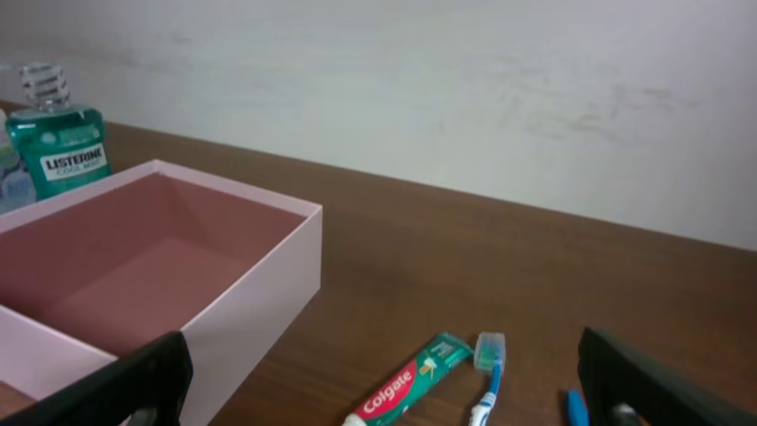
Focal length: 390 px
### Does the toothbrush near (490, 355) lie on the left-hand or right-hand side of the gripper? Use a full sentence.
Relative to my fingers, the toothbrush near (490, 355) is on my right.

### Left of the end effector or right of it, where's the toothpaste tube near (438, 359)? Use a full sentence.
To grasp the toothpaste tube, the jaws have to slide right.

### Horizontal alignment with the teal mouthwash bottle requires moving which way, left or right? Use a full sentence.
Compared with the jaws, the teal mouthwash bottle is off to the left.

### How far away does the teal mouthwash bottle sit from the point where this was shot? A rough figure will do. Use a full sentence.
The camera depth at the teal mouthwash bottle is 36 cm.

